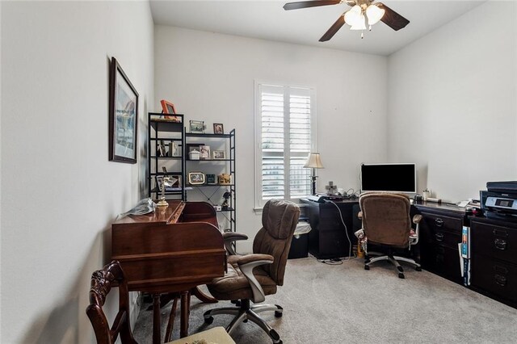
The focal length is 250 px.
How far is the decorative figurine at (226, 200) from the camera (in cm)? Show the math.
Edge pixels: (227, 190), (224, 210)
Actual span ≈ 28.3 cm
Span in the image = sqrt((227 - 224)^2 + (210 - 190)^2) = 20 px
Distance = focal length * actual span / span in the image = 250 * 28.3 / 20 = 353.8 cm
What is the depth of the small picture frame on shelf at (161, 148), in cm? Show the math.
Edge pixels: (161, 140), (161, 156)
Actual span ≈ 19.2 cm
Span in the image = 156 - 140 = 16 px
Distance = focal length * actual span / span in the image = 250 * 19.2 / 16 = 300.0 cm
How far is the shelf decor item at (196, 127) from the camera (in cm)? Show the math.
Edge pixels: (189, 126), (206, 126)
Actual span ≈ 22.9 cm
Span in the image = 206 - 189 = 17 px
Distance = focal length * actual span / span in the image = 250 * 22.9 / 17 = 336.8 cm
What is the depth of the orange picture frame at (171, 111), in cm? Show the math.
Edge pixels: (163, 99), (174, 121)
Actual span ≈ 27.4 cm
Span in the image = sqrt((174 - 163)^2 + (121 - 99)^2) = 25 px
Distance = focal length * actual span / span in the image = 250 * 27.4 / 25 = 274.0 cm
